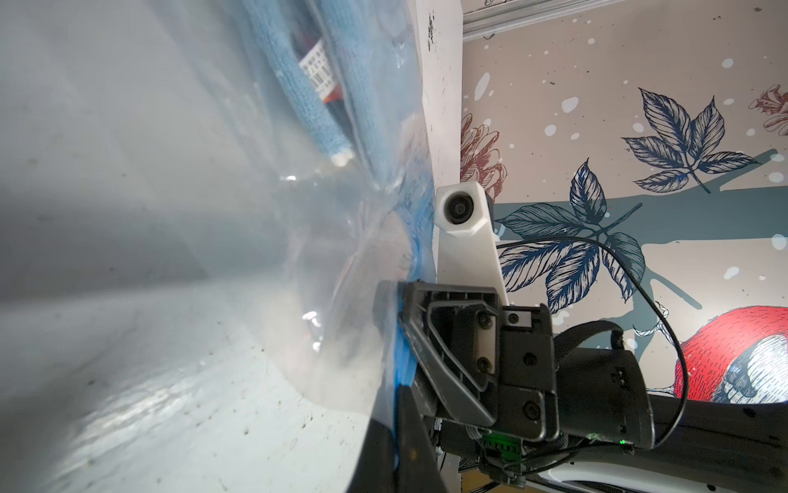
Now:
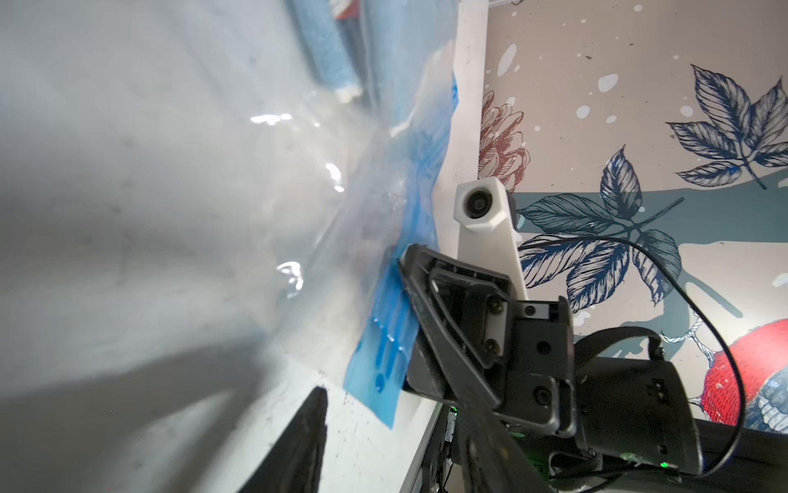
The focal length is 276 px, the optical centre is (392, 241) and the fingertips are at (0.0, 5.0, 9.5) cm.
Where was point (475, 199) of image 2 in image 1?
[456, 203]
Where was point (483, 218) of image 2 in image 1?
[464, 224]
